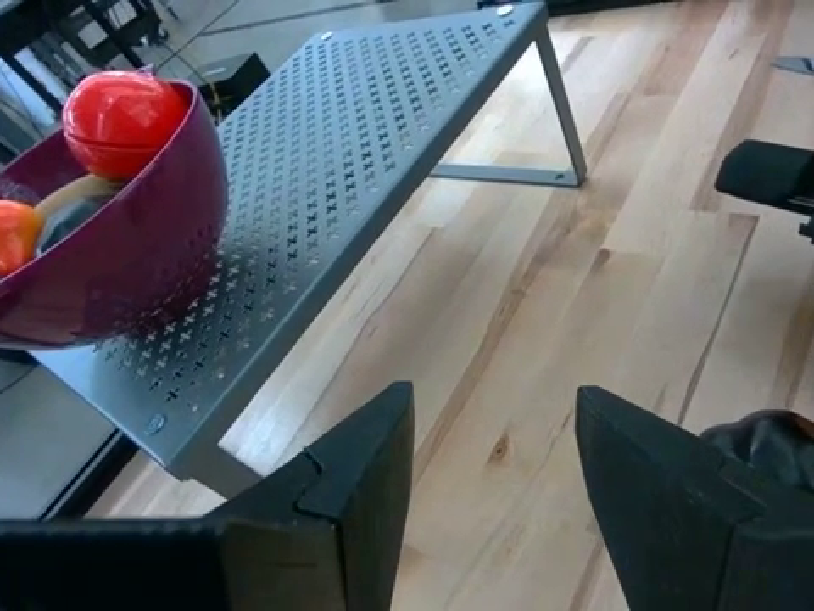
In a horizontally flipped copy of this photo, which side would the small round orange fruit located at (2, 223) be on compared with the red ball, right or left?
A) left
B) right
B
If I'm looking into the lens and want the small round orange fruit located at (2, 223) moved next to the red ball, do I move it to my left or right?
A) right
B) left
B
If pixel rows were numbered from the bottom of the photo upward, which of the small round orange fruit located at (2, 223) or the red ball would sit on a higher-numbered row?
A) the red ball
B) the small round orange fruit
A
